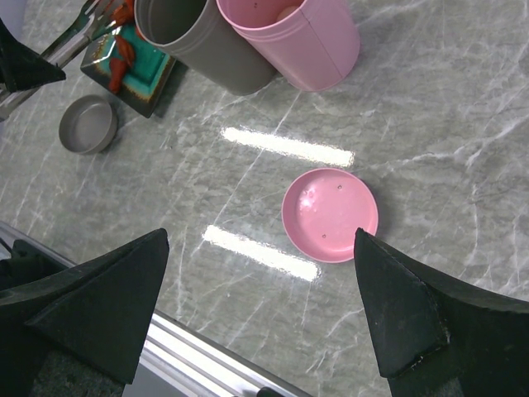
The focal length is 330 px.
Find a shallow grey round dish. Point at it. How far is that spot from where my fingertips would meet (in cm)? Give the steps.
Where the fingertips would meet: pixel (259, 237), depth ≈ 14.9 cm
Shallow grey round dish: pixel (88, 123), depth ≈ 59.2 cm
Ahead = object depth - fingertip depth = 59.2 - 14.9 = 44.3 cm
Right of the fingertips ≈ -32.9 cm
Down from the fingertips ≈ -15.3 cm
Total distance = sqrt(ahead^2 + right^2 + down^2) = sqrt(44.3^2 + (-32.9)^2 + (-15.3)^2) = 57.3 cm
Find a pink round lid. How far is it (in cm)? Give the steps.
Location: (327, 203)
Edge pixels: (298, 247), (359, 180)
Size in pixels = sqrt((359 - 298)^2 + (247 - 180)^2) = 91 px
Physical size ≈ 10.9 cm
Distance from the camera = focal length * physical size / size in pixels = 330 * 10.9 / 91 = 39.5 cm
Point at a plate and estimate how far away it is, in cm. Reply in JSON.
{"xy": [144, 82], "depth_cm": 53.5}
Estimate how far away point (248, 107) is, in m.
0.46
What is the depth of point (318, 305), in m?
0.40
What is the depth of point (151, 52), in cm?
53.3
